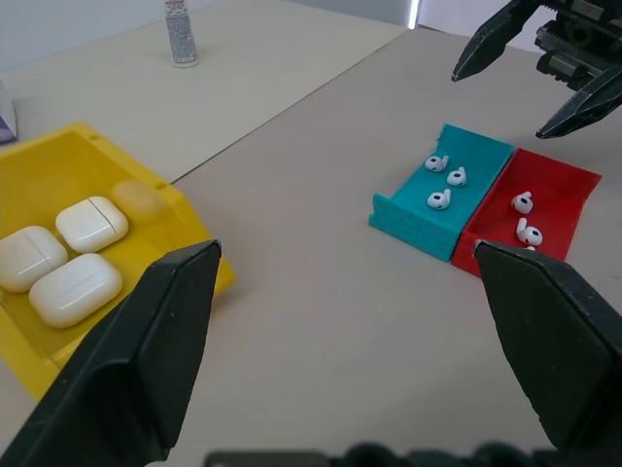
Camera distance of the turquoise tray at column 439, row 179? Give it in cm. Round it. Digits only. 36
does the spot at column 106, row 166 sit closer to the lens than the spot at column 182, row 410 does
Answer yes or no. no
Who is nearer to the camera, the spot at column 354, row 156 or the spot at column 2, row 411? spot at column 2, row 411
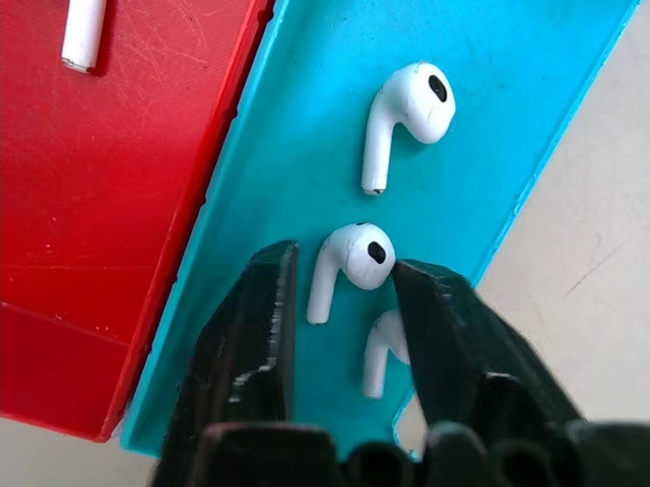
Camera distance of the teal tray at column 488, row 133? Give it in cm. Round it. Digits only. 11
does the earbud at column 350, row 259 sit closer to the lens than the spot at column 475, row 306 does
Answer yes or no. no
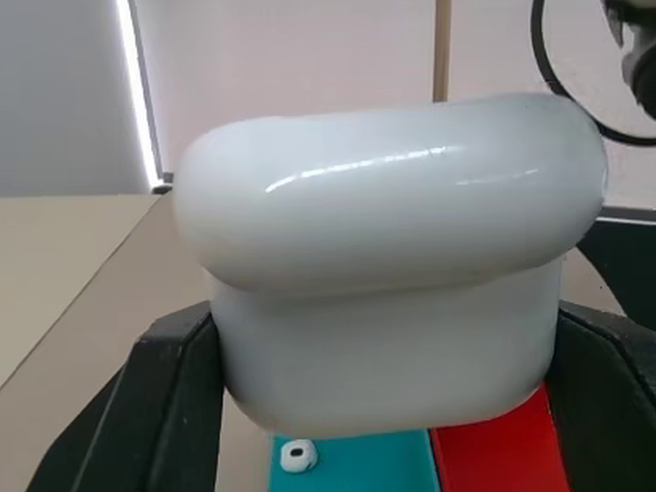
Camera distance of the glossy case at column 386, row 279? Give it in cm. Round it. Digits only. 8
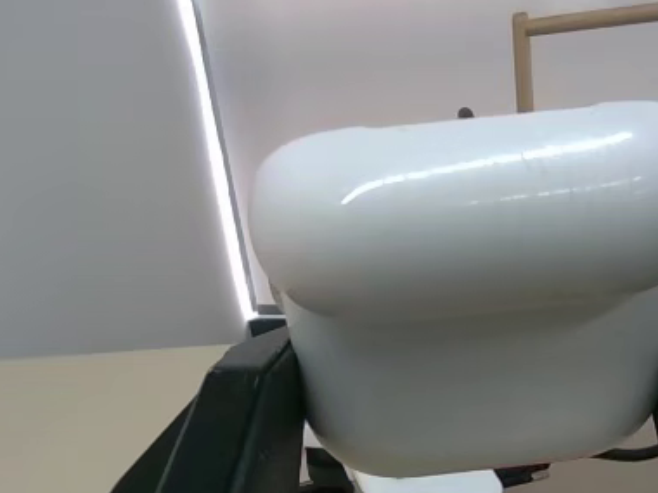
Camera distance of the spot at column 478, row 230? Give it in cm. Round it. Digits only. 7
